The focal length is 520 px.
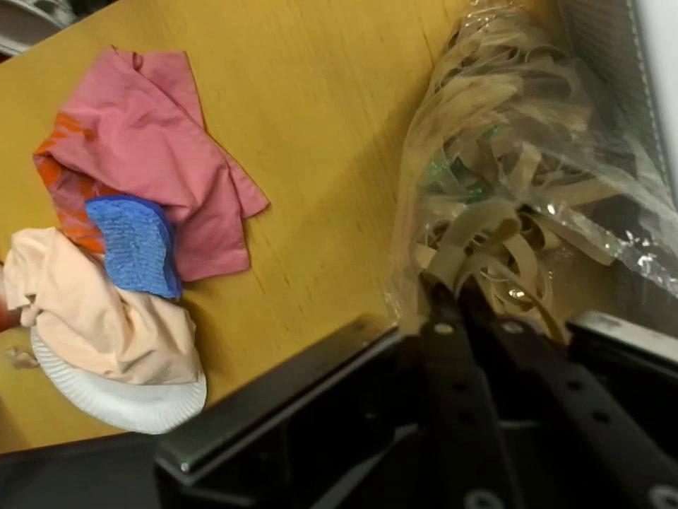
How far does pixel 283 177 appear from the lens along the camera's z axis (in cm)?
48.7

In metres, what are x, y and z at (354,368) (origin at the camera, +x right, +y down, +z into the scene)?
(0.003, 0.024, 0.109)

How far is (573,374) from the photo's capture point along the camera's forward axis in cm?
9.8

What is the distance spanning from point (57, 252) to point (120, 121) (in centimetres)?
15.0

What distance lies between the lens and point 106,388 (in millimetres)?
673

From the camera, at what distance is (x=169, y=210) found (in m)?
0.457

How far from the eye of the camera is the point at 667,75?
23.5 cm

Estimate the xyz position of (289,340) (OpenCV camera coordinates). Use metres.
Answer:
(-0.054, 0.095, 0.577)

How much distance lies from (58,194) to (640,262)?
1.422 feet

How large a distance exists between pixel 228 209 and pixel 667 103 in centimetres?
36.6

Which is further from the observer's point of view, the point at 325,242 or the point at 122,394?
the point at 122,394

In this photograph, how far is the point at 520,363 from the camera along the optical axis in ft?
0.349

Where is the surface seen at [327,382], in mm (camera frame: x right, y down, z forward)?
(-2, 26, 105)

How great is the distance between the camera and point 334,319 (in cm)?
55.1

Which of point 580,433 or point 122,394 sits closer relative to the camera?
point 580,433

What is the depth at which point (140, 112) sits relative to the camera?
459 mm

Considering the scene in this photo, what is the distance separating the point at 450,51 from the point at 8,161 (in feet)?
1.503

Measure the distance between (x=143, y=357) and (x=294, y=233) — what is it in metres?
0.197

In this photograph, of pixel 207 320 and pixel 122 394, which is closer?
pixel 207 320

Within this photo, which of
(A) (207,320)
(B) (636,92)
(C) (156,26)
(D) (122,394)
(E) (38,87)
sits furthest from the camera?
(D) (122,394)

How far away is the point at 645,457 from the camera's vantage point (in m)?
0.074

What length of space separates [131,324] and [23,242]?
5.36 inches

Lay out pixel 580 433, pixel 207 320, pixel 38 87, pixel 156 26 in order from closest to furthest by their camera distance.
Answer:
pixel 580 433 → pixel 156 26 → pixel 38 87 → pixel 207 320
